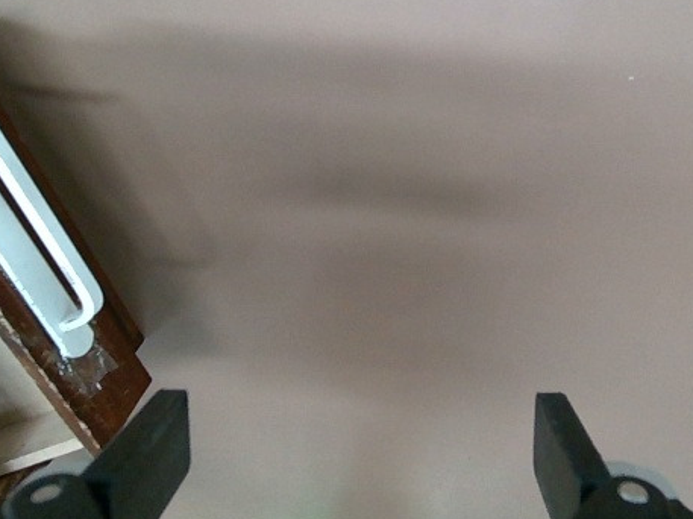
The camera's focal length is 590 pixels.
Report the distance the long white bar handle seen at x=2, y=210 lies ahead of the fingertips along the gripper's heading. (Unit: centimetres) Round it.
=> 23 cm
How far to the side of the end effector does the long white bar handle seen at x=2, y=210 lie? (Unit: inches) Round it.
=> Left 10 in
